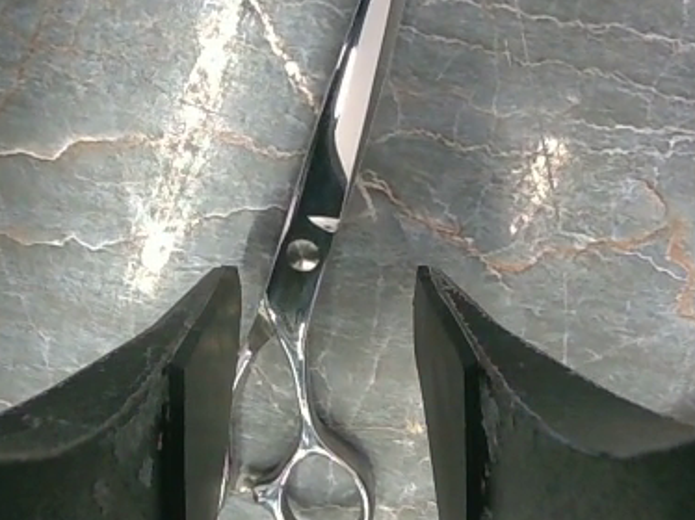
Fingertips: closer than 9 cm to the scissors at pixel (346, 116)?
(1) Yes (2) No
1
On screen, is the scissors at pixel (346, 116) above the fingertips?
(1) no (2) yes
2
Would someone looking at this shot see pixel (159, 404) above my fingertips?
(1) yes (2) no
2
